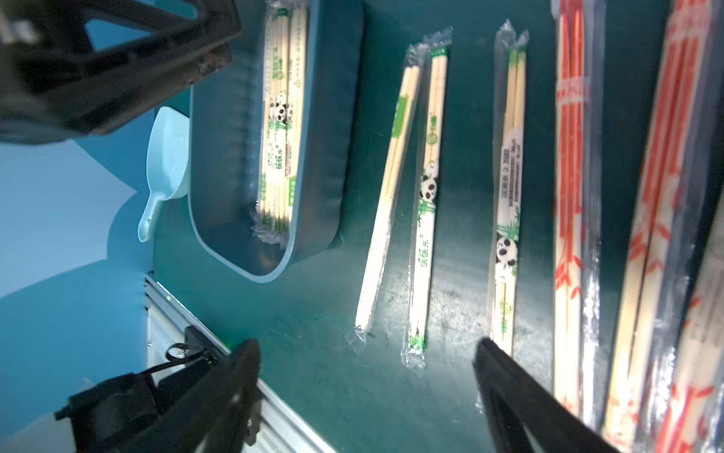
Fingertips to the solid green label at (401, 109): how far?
It's 158mm.
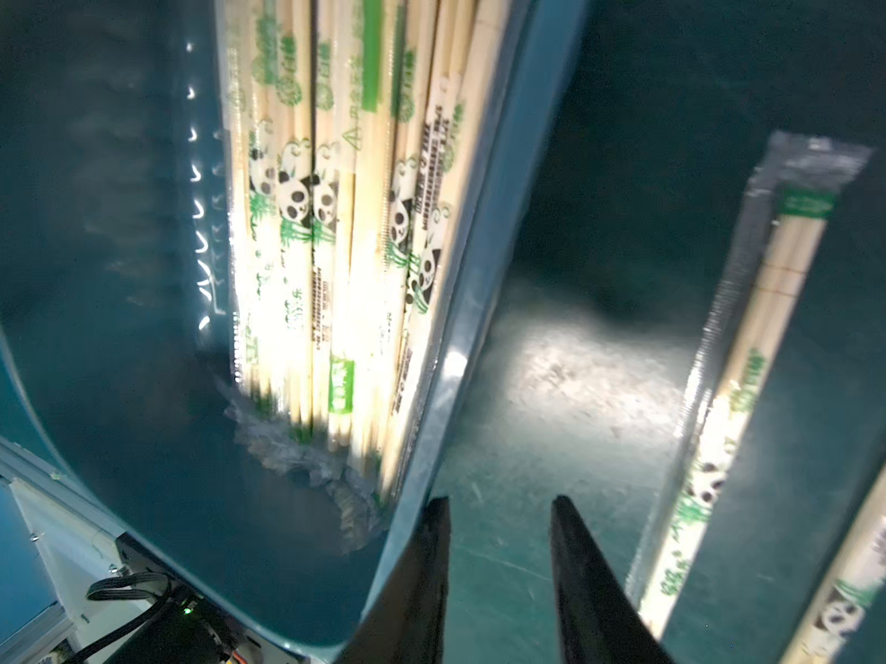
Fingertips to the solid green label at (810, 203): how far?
It's 112mm.
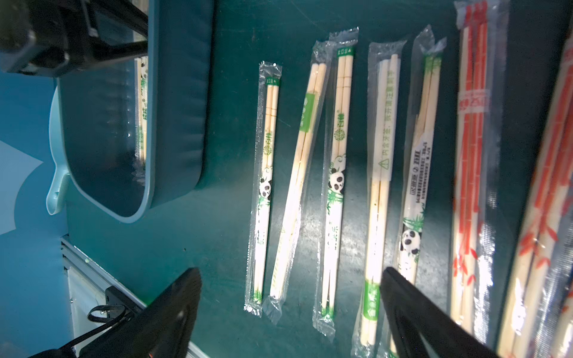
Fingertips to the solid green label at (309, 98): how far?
It's 121mm.
